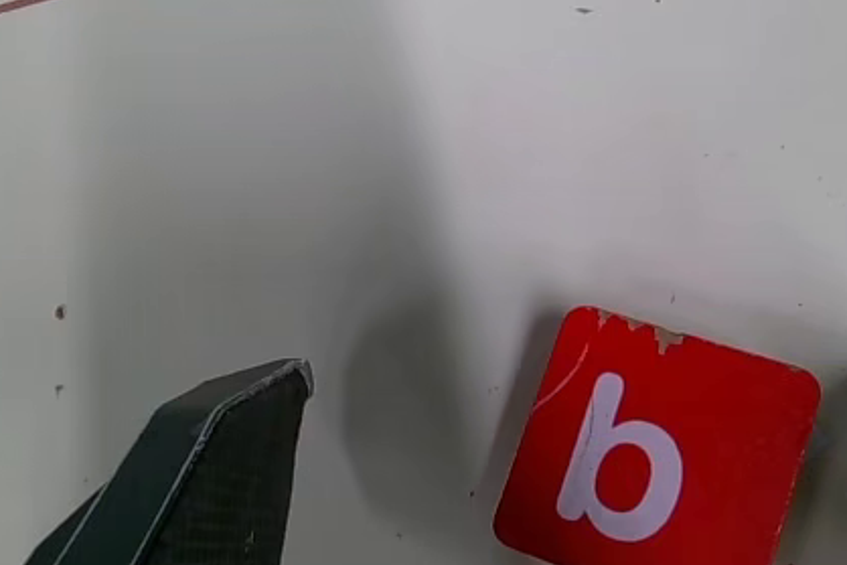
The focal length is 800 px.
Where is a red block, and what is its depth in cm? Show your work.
Position in the image: (665, 438)
Edge pixels: (529, 421), (787, 507)
Span in pixels = sqrt((787 - 529)^2 + (507 - 421)^2) = 272 px
Real span ≈ 3.0 cm
Depth = focal length * real span / span in pixels = 800 * 3.0 / 272 = 8.8 cm
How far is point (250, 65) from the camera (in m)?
0.131
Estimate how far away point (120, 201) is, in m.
0.130
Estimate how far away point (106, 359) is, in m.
0.124
